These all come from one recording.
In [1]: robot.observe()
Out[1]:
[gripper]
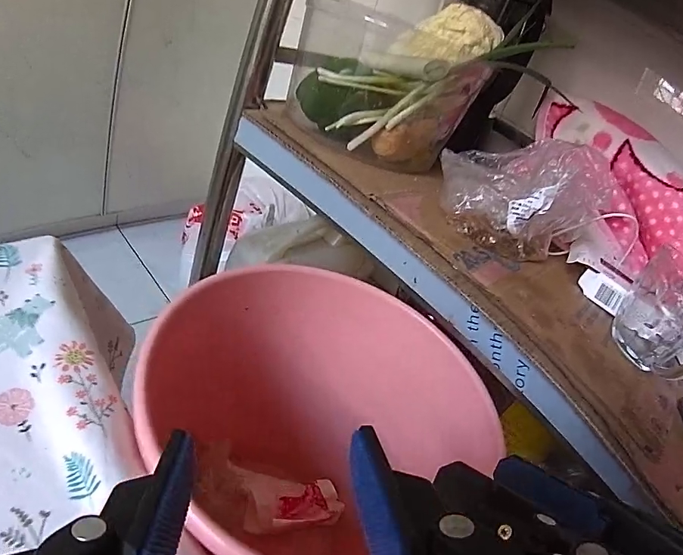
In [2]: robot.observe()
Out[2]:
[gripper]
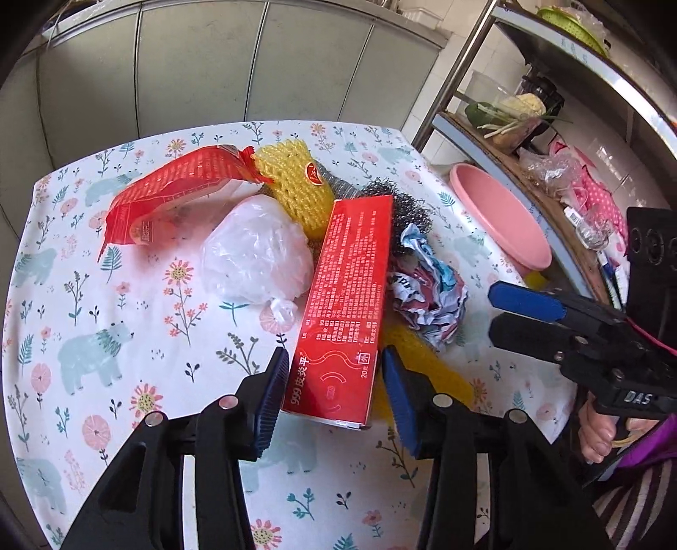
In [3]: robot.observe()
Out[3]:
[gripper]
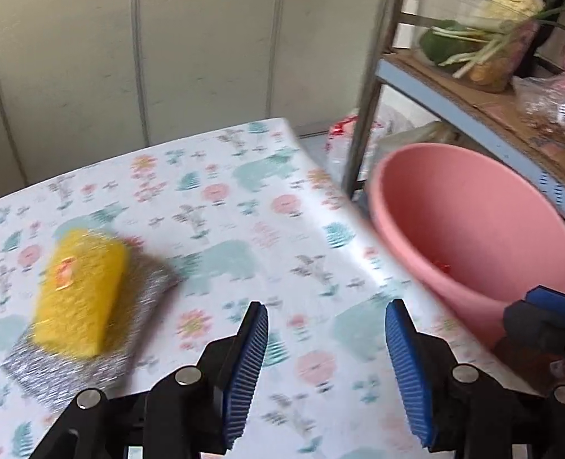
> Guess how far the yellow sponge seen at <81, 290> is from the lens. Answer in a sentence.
The distance between the lens and the yellow sponge seen at <81, 290> is 17.2 cm.
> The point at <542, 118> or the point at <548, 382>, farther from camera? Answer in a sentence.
Comparing how far the point at <542, 118> and the point at <548, 382> are from the camera, the farther is the point at <548, 382>.
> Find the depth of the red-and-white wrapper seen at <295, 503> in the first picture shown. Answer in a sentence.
The picture puts the red-and-white wrapper seen at <295, 503> in the first picture shown at a depth of 37.9 cm.
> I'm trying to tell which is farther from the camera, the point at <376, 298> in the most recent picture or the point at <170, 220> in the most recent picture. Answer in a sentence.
Of the point at <376, 298> in the most recent picture and the point at <170, 220> in the most recent picture, the more distant from the viewpoint is the point at <170, 220> in the most recent picture.
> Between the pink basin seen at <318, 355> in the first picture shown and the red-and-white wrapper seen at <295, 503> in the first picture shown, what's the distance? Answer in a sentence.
In the real scene, the pink basin seen at <318, 355> in the first picture shown and the red-and-white wrapper seen at <295, 503> in the first picture shown are separated by 14.1 cm, point to point.
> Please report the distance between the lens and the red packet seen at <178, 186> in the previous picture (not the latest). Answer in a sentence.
From the look of it, the red packet seen at <178, 186> in the previous picture (not the latest) is 12.0 cm from the camera.
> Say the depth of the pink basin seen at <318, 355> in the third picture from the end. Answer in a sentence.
The z-distance from the camera to the pink basin seen at <318, 355> in the third picture from the end is 36.0 cm.
